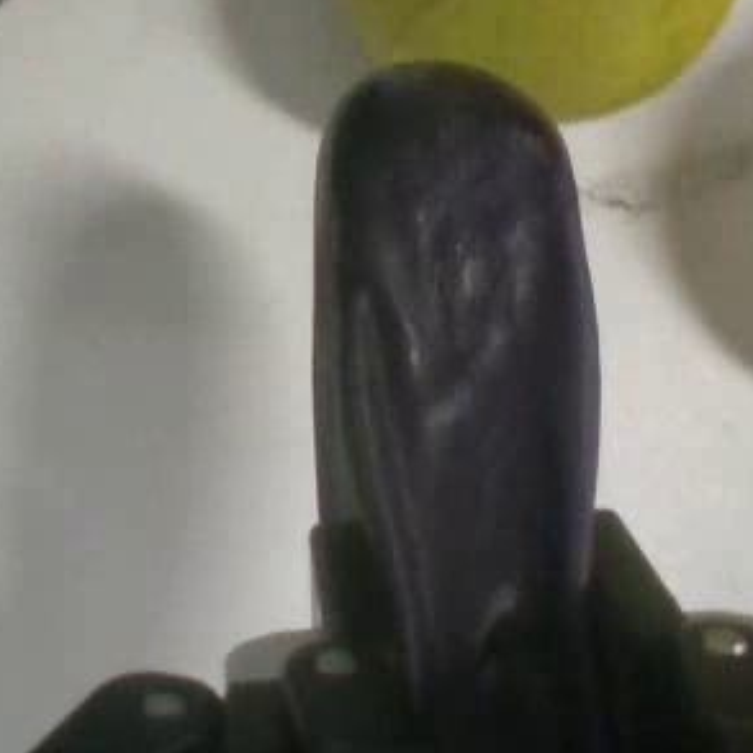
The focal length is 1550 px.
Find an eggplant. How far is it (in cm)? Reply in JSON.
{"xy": [453, 294], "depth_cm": 17.2}
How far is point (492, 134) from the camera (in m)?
0.182
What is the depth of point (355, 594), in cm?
16.1
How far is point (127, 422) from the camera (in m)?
0.281
